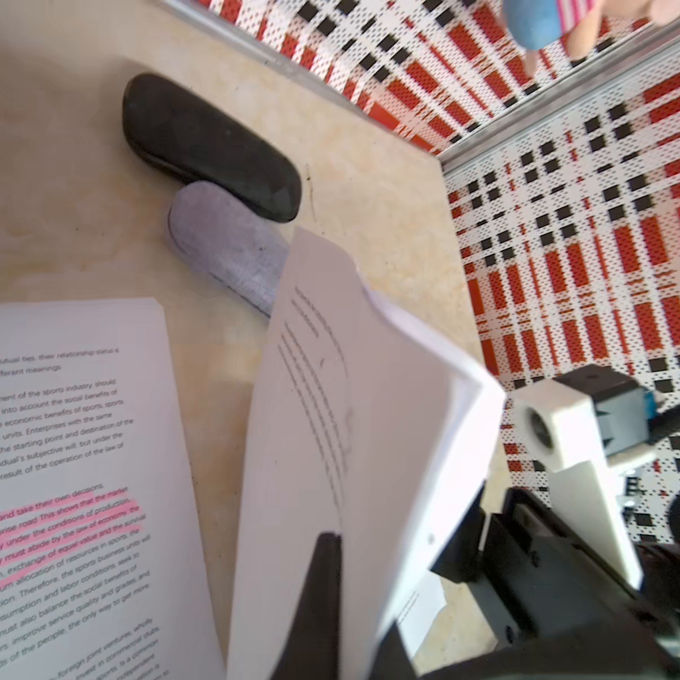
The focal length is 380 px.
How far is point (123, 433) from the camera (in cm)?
24.6
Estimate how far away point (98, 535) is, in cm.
22.7
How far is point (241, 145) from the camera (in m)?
0.321
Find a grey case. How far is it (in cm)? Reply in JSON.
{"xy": [226, 253], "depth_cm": 28.8}
